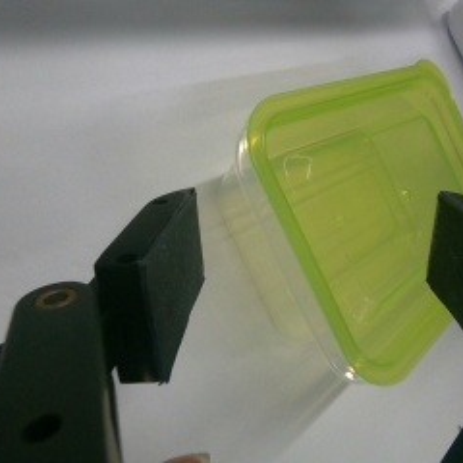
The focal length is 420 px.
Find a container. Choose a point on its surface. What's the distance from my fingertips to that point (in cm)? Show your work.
Where the fingertips would meet: at (326, 239), depth ~ 11.2 cm
Container: at (330, 211), depth ~ 21.7 cm
Forward = object depth - fingertip depth = 21.7 - 11.2 = 10.5 cm
Right of the fingertips ~ 1.1 cm
Down from the fingertips ~ -1.3 cm
Distance = sqrt(forward**2 + right**2 + down**2) = sqrt(10.5**2 + 1.1**2 + (-1.3)**2) = 10.6 cm
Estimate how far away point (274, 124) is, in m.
0.146
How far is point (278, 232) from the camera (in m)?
0.136
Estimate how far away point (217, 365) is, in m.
0.159
